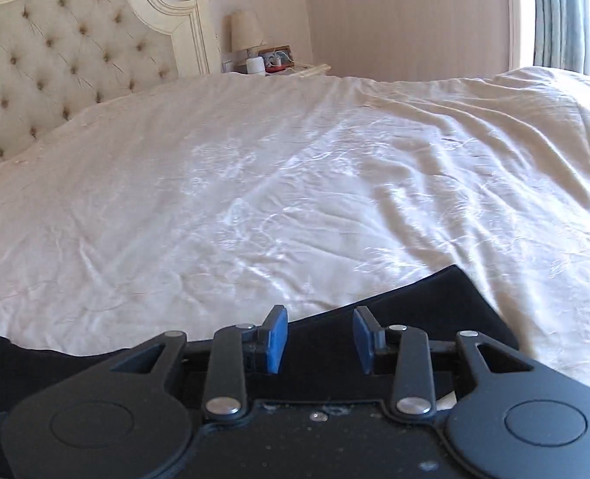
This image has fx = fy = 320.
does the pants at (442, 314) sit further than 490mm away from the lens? no
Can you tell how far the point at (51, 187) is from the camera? 651mm
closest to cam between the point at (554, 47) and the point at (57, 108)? the point at (57, 108)
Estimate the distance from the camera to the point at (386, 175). 434mm
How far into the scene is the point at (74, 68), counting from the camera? 917mm
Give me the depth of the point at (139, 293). 320mm
